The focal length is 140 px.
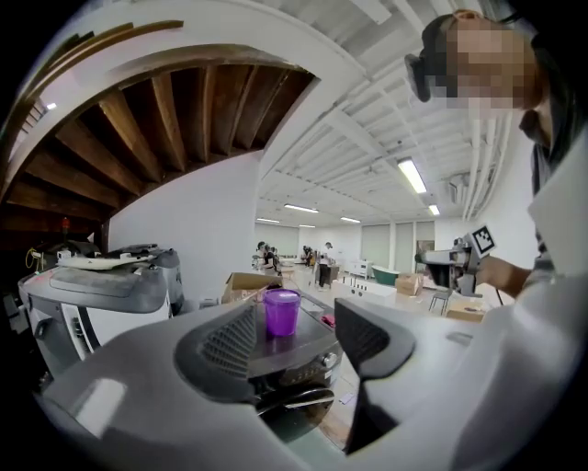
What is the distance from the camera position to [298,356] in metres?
0.405

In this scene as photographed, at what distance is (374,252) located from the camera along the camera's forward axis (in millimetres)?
5401

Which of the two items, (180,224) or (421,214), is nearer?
(180,224)

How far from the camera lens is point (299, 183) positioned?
296.9 centimetres

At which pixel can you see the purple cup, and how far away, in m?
(281,312), 0.522 m

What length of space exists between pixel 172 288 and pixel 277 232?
5.295 m

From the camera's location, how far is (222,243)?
1518mm

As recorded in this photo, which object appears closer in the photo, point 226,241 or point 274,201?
point 226,241

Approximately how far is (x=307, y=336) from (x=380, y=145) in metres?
2.165

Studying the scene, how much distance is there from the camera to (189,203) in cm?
129.0

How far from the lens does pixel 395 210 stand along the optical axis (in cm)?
398.6

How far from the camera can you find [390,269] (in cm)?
487.7

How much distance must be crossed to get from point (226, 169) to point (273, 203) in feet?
9.784

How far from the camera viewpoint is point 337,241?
18.836 feet

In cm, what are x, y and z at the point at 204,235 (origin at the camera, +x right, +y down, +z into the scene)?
(-102.4, 0.5, 139.4)

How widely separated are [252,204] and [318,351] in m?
1.673

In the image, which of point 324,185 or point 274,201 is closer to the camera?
point 324,185

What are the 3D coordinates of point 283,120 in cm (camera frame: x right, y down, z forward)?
(-12.4, -114.7, 116.7)
